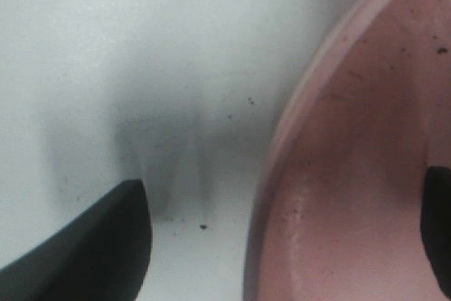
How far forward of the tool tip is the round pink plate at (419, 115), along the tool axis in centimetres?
0.6 cm.
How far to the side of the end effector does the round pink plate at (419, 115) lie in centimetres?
Right by 3.8 cm.
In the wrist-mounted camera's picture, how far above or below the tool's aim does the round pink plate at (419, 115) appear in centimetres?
Up by 2.3 cm.
